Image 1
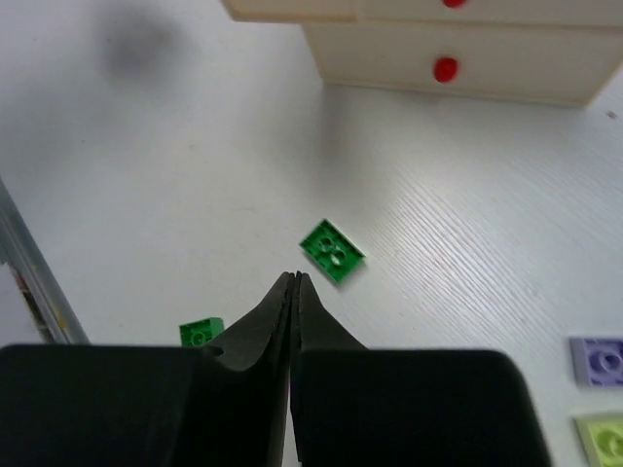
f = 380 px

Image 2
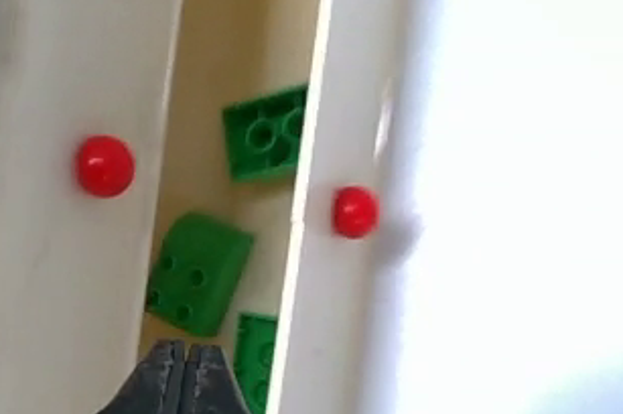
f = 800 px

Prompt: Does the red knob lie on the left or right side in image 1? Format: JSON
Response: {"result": "right"}

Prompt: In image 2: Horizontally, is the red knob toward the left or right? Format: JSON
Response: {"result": "left"}

